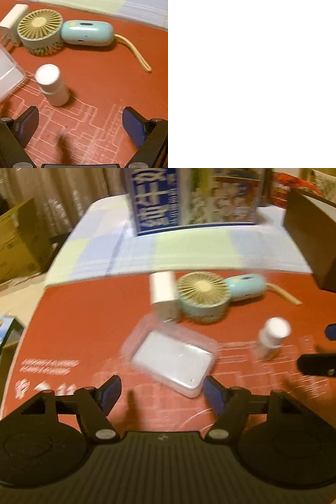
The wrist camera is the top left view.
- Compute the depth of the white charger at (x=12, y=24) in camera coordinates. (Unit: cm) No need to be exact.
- About 26 cm.
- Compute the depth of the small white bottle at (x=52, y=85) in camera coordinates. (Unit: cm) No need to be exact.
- About 18 cm.
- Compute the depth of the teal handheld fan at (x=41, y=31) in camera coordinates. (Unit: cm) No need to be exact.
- About 25 cm.
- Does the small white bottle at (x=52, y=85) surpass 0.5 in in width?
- Yep.
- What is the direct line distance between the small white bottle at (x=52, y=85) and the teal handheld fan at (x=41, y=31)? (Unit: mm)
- About 90 mm.
